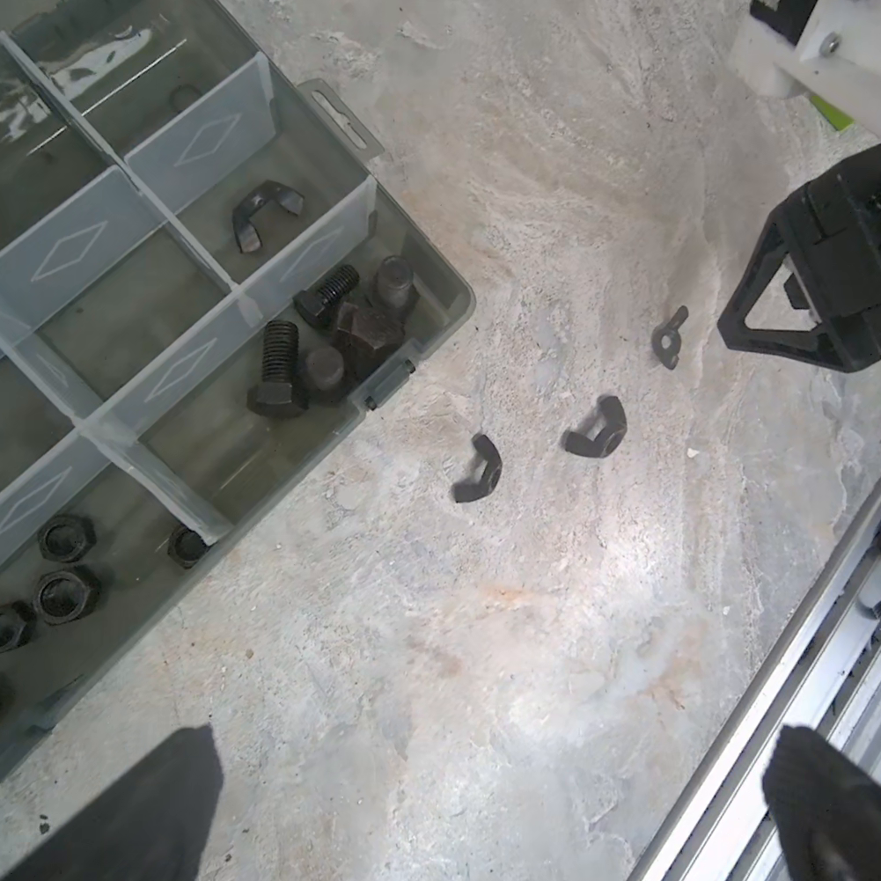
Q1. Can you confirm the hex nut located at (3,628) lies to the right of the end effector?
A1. No.

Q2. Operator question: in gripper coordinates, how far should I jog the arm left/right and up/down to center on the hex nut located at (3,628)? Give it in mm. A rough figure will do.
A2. 208 millimetres to the left, 100 millimetres down.

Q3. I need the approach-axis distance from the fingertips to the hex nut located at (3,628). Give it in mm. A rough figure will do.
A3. Around 120 millimetres.

